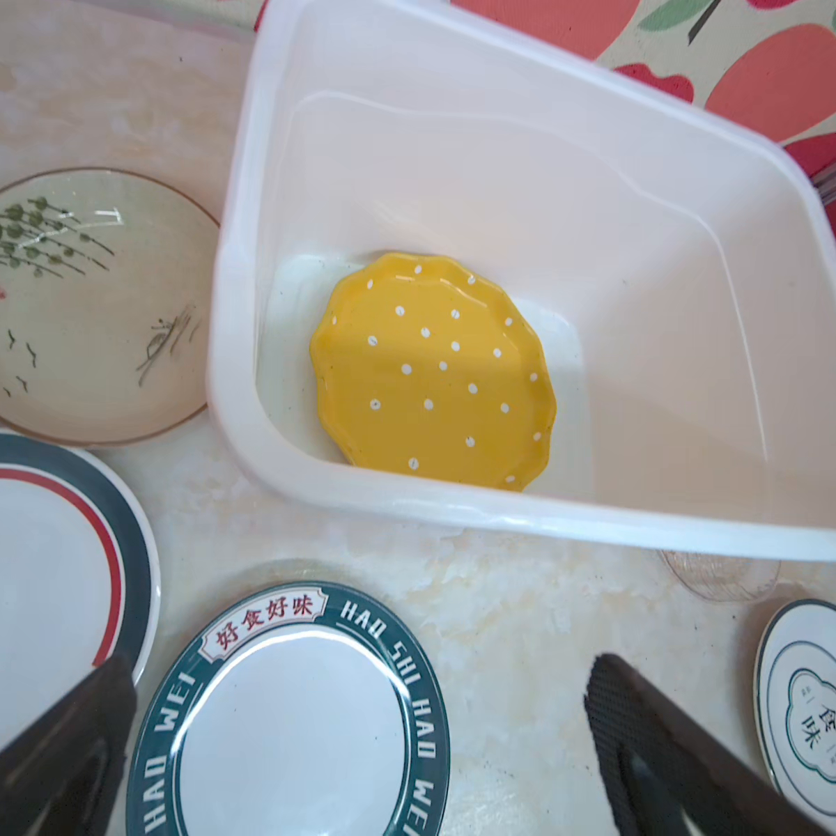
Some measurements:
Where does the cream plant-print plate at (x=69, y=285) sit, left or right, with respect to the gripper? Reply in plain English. To center on the cream plant-print plate at (x=69, y=285), the arm must translate left.
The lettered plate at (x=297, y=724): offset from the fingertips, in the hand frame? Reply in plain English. To bring the fingertips to the lettered plate at (x=297, y=724), the gripper must move 1.6in to the left, 7.7in down and 4.3in forward.
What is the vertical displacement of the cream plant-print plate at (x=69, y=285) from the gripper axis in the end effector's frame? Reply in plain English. The TCP, moving up or down in the tool frame to center on the cream plant-print plate at (x=69, y=285), needs to go 0.7in up.
